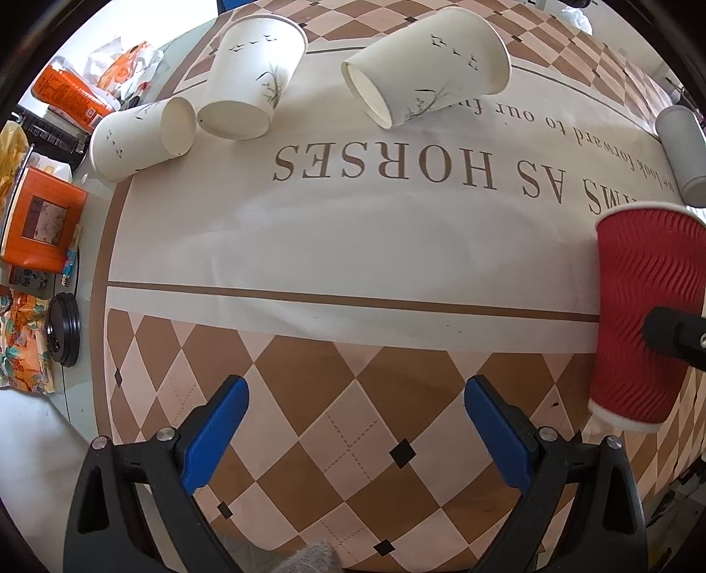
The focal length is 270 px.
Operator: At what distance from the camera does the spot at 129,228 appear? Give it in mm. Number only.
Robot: 181
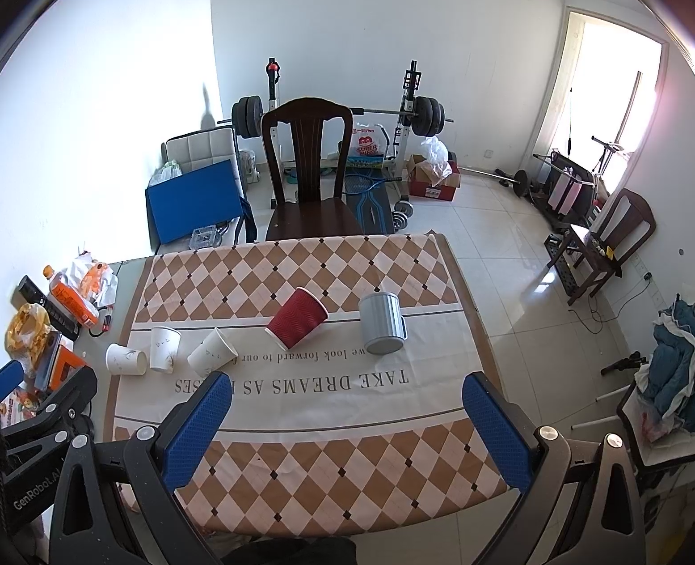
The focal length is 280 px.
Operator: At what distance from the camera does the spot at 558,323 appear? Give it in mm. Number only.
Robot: 1477
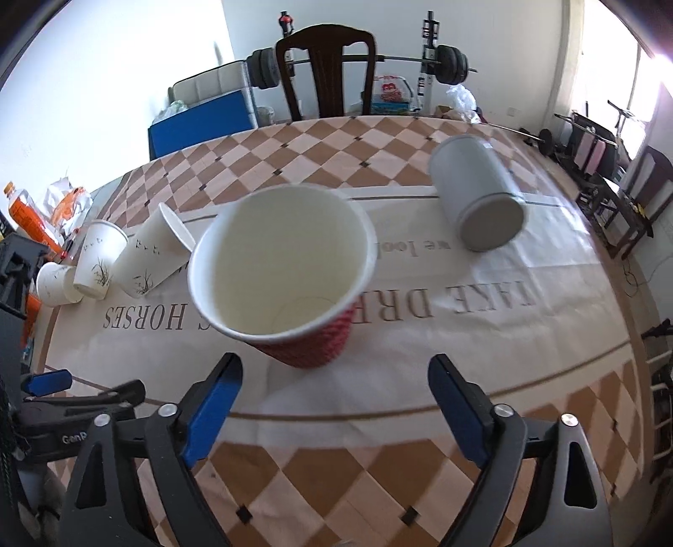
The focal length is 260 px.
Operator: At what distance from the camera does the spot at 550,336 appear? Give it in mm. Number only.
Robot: 183
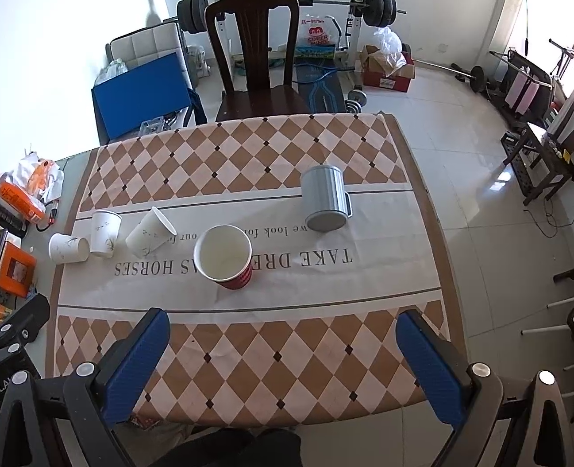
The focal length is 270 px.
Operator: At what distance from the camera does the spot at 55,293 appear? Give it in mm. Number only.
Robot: 476
